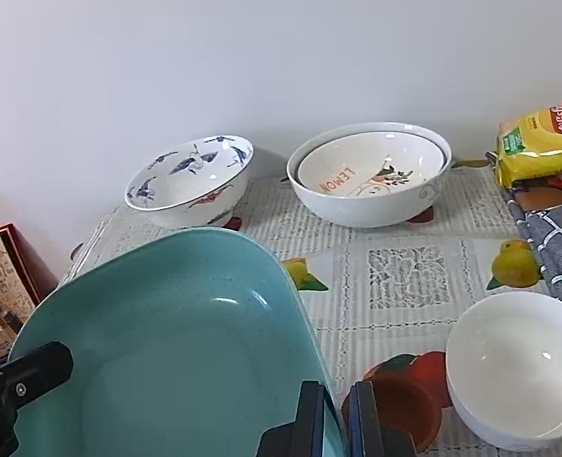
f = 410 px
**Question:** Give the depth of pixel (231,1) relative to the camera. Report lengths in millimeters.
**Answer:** Pixel (231,1) lies at roughly 502 millimeters from the camera.

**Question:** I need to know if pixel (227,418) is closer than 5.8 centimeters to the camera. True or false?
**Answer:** false

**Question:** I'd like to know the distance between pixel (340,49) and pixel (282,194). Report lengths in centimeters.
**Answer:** In the real scene, pixel (340,49) and pixel (282,194) are separated by 22.0 centimeters, point to point.

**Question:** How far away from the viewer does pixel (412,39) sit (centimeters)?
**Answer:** Pixel (412,39) is at a depth of 49.4 centimeters.

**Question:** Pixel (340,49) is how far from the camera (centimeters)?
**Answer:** Seen from the camera, pixel (340,49) lies at a depth of 52.1 centimeters.

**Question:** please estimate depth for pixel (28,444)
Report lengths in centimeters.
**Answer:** Pixel (28,444) appears at a camera distance of 13.4 centimeters.

